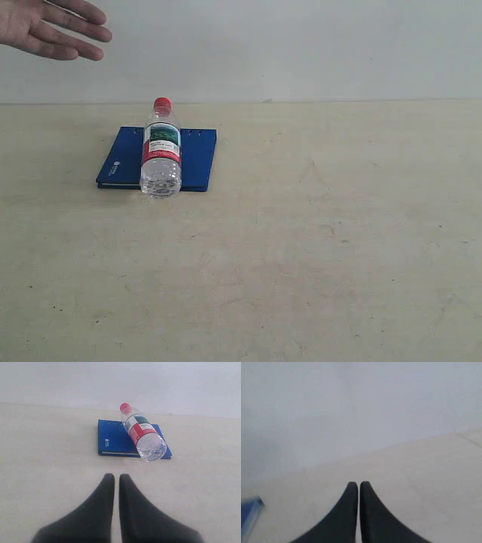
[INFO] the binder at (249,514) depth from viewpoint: 516 millimeters
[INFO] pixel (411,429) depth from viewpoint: 663 millimeters
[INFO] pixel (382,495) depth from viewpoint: 473 millimeters
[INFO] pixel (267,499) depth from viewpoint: 640 millimeters
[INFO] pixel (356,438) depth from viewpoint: 663 millimeters
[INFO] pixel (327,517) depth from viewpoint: 77 millimeters
